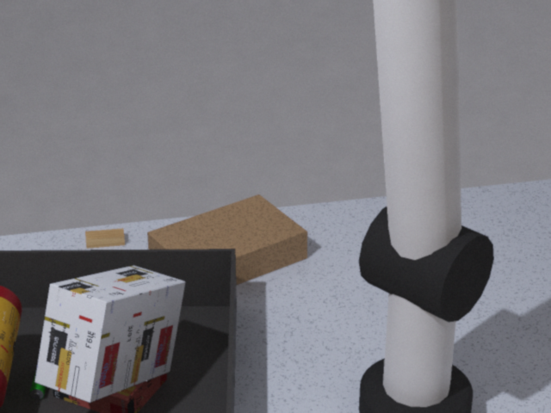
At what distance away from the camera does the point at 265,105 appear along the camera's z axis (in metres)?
3.347

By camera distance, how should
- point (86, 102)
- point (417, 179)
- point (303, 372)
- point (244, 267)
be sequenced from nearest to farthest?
point (417, 179) → point (303, 372) → point (244, 267) → point (86, 102)

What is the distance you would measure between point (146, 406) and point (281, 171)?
1885 mm

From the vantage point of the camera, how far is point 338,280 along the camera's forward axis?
4.449 feet

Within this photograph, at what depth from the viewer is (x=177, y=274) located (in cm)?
128.6

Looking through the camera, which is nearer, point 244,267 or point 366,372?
point 366,372

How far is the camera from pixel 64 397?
1171mm

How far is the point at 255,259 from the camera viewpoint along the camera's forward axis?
134.5 centimetres

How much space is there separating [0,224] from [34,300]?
1557mm

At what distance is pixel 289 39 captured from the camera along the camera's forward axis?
3747 millimetres

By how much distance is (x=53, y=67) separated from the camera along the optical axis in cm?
356.3

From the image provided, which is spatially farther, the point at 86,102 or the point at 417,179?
the point at 86,102

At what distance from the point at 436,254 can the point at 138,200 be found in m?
1.937

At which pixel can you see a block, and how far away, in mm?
(104, 238), 1409 mm

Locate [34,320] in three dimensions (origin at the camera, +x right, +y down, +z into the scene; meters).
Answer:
(-0.258, 0.122, 1.285)

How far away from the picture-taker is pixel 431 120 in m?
0.940

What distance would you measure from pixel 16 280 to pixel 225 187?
1.683 meters

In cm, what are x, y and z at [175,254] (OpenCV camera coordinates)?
(-10.6, 5.1, 127.2)
